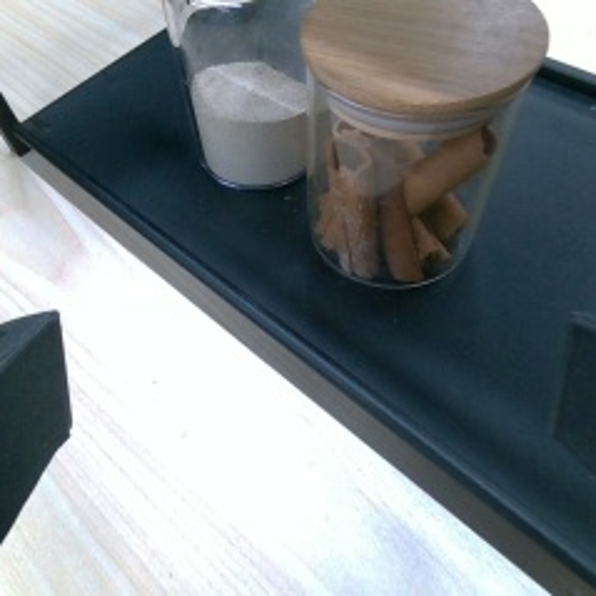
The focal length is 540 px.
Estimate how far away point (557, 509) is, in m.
0.158
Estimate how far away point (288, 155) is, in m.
0.224
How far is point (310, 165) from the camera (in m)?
0.186
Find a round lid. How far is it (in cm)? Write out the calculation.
Location: (422, 58)
Edge pixels: (307, 59), (539, 59)
Size in the image = 539 - 307 = 232 px
True size ~ 6.0 cm
Depth = focal length * true size / size in the image = 540 * 6.0 / 232 = 14.0 cm
